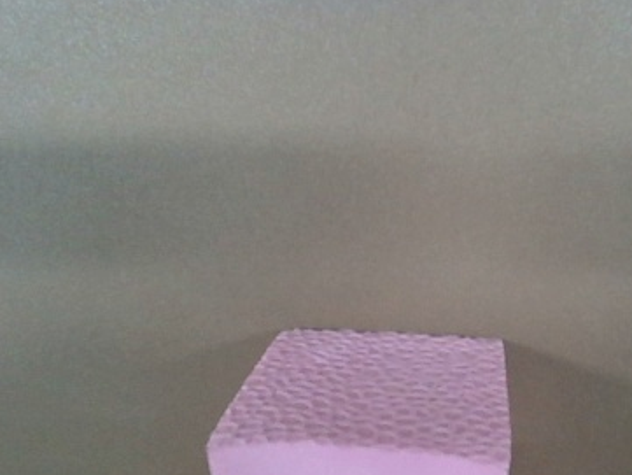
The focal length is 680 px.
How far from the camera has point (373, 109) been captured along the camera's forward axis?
0.543ft

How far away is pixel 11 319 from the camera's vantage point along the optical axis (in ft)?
0.66

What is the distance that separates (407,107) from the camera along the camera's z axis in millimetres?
164

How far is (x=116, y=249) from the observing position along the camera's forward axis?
19.0 centimetres

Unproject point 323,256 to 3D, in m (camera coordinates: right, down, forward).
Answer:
(0.002, 0.005, 0.177)

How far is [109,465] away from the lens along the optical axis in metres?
0.21

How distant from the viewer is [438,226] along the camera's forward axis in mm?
169

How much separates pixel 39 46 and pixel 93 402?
9.7cm

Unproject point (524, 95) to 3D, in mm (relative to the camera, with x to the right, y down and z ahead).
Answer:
(49, -33, 157)

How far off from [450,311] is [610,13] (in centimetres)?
8.0

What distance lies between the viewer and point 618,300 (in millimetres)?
163

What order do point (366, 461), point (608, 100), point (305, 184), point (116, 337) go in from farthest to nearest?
point (116, 337), point (305, 184), point (608, 100), point (366, 461)

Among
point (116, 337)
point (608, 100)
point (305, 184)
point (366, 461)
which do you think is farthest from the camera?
point (116, 337)

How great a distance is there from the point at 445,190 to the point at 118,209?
8.5 centimetres

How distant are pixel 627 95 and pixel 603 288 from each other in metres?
0.05

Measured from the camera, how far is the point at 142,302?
0.19 m

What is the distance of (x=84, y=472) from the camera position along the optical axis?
0.21m

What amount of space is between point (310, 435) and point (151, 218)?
8.2cm

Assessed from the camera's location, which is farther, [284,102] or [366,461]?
[284,102]

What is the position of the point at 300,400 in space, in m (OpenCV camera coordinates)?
(-0.003, 0.034, 0.142)

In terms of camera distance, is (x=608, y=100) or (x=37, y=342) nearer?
(x=608, y=100)

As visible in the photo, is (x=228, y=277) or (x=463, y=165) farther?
(x=228, y=277)
